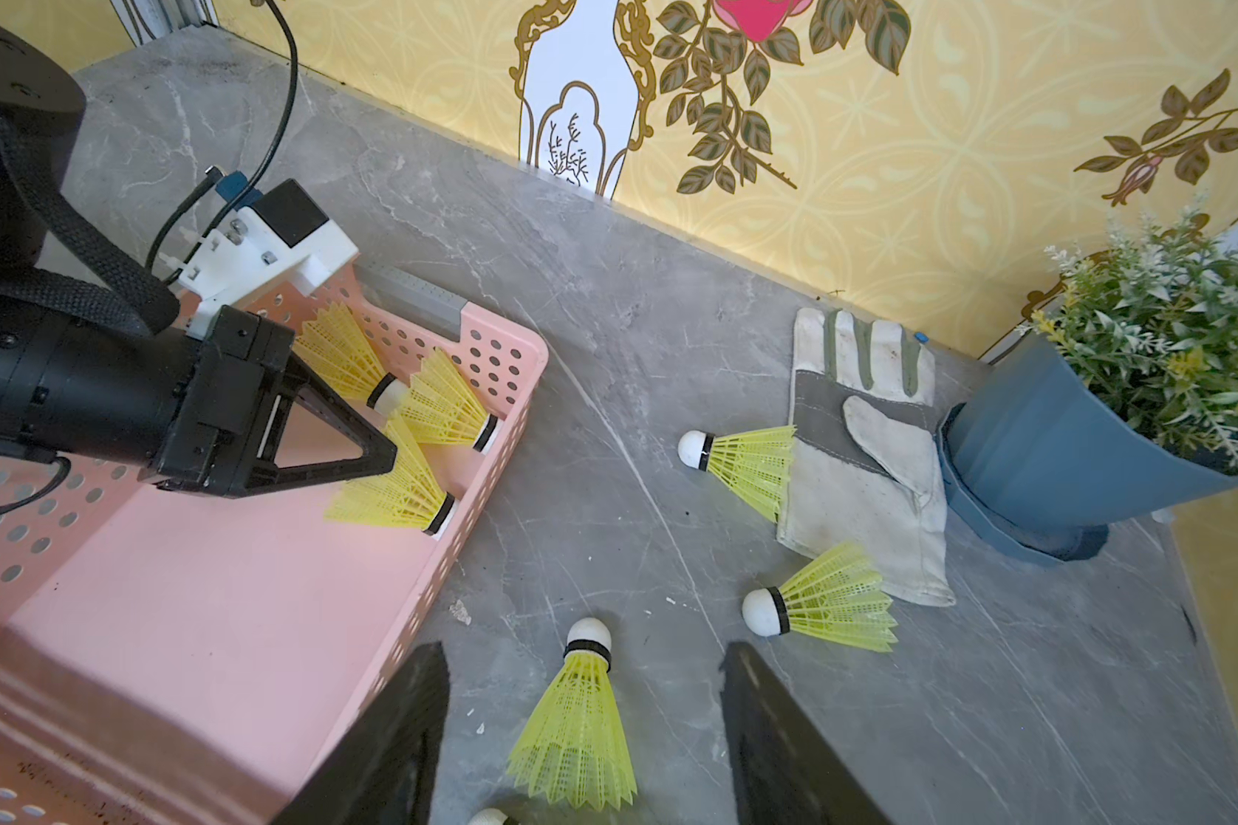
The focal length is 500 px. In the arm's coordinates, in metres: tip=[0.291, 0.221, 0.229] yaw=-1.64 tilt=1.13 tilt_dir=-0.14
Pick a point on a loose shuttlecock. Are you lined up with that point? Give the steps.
Loose shuttlecock: at (574, 714)
Where the gripper would land if it went straight down: (518, 750)
Offset right in the image ≈ 0.027 m
Offset up in the image ≈ 0.015 m
Image right, in the arm's axes = (cos(yaw), sin(yaw)) = (cos(-1.64), sin(-1.64)) = (-0.069, -0.998)
Image up, in the arm's axes = (-sin(yaw), cos(yaw)) = (0.998, -0.069)
Move = offset right * image right + offset up * image up = 0.027 * (-0.069, -0.998) + 0.015 * (0.998, -0.069) = (0.013, -0.028) m
Goal = tip + move = (0.291, 0.221) + (0.013, -0.028) = (0.304, 0.193) m
Length of the move = sqrt(0.013^2 + (-0.028)^2) = 0.031 m
Lined up (within 0.02 m)? 0.031 >= 0.02, so no
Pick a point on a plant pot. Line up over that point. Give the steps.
Plant pot: at (1049, 460)
Where the gripper would land if it went straight down: (518, 750)
Offset right in the image ≈ 0.349 m
Offset up in the image ≈ 0.157 m
Image right, in the arm's axes = (cos(yaw), sin(yaw)) = (cos(-1.64), sin(-1.64)) = (-0.069, -0.998)
Image up, in the arm's axes = (-sin(yaw), cos(yaw)) = (0.998, -0.069)
Move = offset right * image right + offset up * image up = 0.349 * (-0.069, -0.998) + 0.157 * (0.998, -0.069) = (0.133, -0.359) m
Goal = tip + move = (0.291, 0.221) + (0.133, -0.359) = (0.424, -0.138) m
Length of the move = sqrt(0.133^2 + (-0.359)^2) = 0.383 m
Already lined up (within 0.02 m)? 0.383 >= 0.02, so no
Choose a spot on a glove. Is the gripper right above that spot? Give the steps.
Glove: at (855, 469)
Where the gripper would land if it went straight down: (518, 750)
Offset right in the image ≈ 0.264 m
Offset up in the image ≈ 0.185 m
Image right, in the arm's axes = (cos(yaw), sin(yaw)) = (cos(-1.64), sin(-1.64)) = (-0.069, -0.998)
Image up, in the arm's axes = (-sin(yaw), cos(yaw)) = (0.998, -0.069)
Move = offset right * image right + offset up * image up = 0.264 * (-0.069, -0.998) + 0.185 * (0.998, -0.069) = (0.166, -0.276) m
Goal = tip + move = (0.291, 0.221) + (0.166, -0.276) = (0.457, -0.055) m
Length of the move = sqrt(0.166^2 + (-0.276)^2) = 0.322 m
Lined up (within 0.02 m)? 0.322 >= 0.02, so no
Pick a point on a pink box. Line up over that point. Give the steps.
Pink box: at (196, 614)
Where the gripper would land if it went straight down: (518, 750)
Offset right in the image ≈ -0.183 m
Offset up in the image ≈ 0.056 m
Image right, in the arm's axes = (cos(yaw), sin(yaw)) = (cos(-1.64), sin(-1.64)) = (-0.069, -0.998)
Image up, in the arm's axes = (-sin(yaw), cos(yaw)) = (0.998, -0.069)
Move = offset right * image right + offset up * image up = -0.183 * (-0.069, -0.998) + 0.056 * (0.998, -0.069) = (0.069, 0.179) m
Goal = tip + move = (0.291, 0.221) + (0.069, 0.179) = (0.360, 0.400) m
Length of the move = sqrt(0.069^2 + 0.179^2) = 0.192 m
Already lined up (within 0.02 m)? 0.192 >= 0.02, so no
